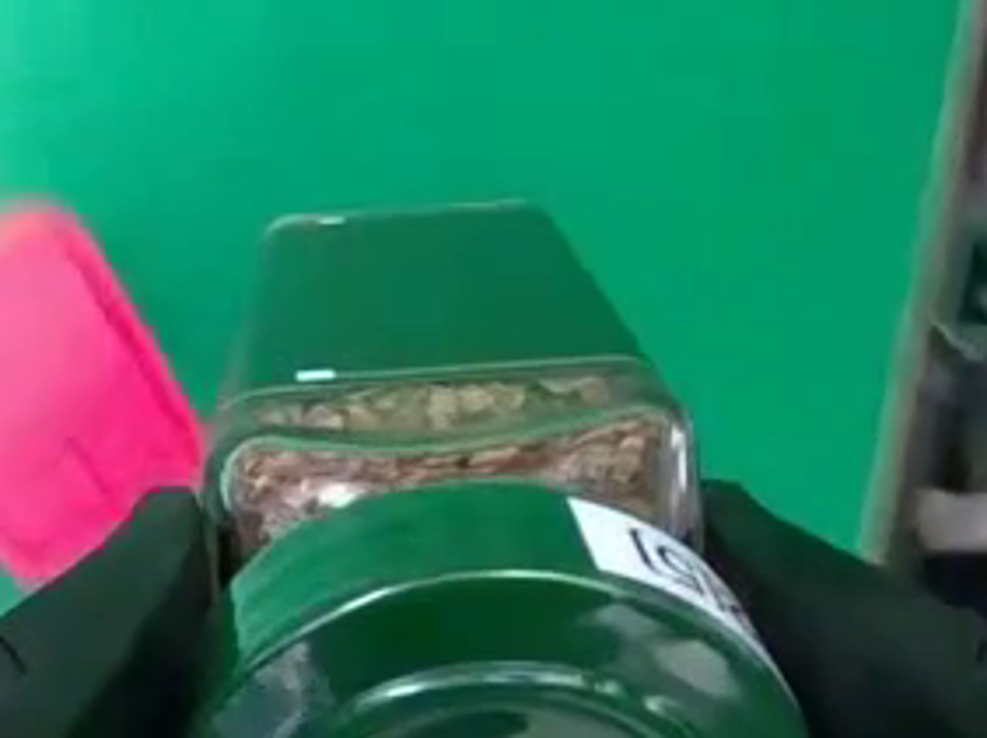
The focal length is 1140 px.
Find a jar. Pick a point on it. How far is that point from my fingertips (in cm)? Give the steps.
Where the fingertips would meet: pixel (444, 548), depth ≈ 11.0 cm
Jar: pixel (442, 369), depth ≈ 10.4 cm
Ahead = object depth - fingertip depth = 10.4 - 11.0 = -0.6 cm
Right of the fingertips ≈ -0.1 cm
Down from the fingertips ≈ -1.7 cm
Total distance = √(ahead² + right² + down²) = √((-0.6)² + (-0.1)² + (-1.7)²) = 1.8 cm
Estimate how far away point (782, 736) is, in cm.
7.2
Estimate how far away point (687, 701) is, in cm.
7.1
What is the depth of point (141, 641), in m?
0.073
